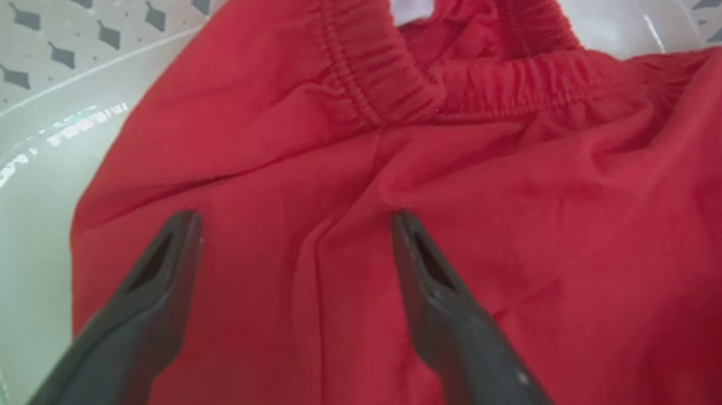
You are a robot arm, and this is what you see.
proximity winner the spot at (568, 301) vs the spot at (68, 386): the spot at (68, 386)
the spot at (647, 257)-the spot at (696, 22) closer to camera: the spot at (647, 257)
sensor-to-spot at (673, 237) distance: 14.3 centimetres
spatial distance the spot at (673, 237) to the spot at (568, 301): 3.8 centimetres
